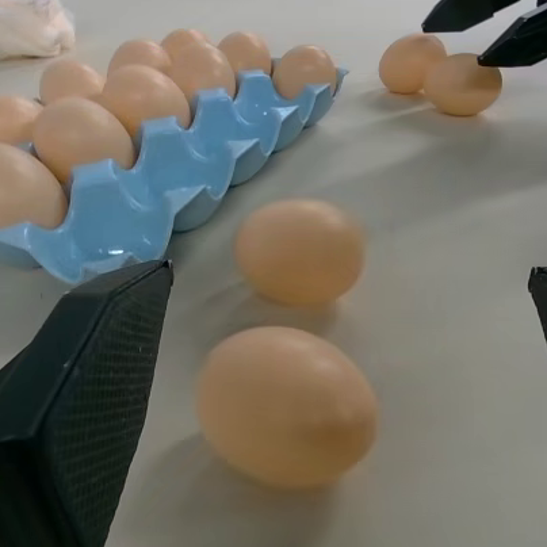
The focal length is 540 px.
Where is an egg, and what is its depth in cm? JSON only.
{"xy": [285, 406], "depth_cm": 12.7}
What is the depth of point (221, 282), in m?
0.218
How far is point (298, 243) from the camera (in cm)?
18.3
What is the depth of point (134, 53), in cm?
32.8
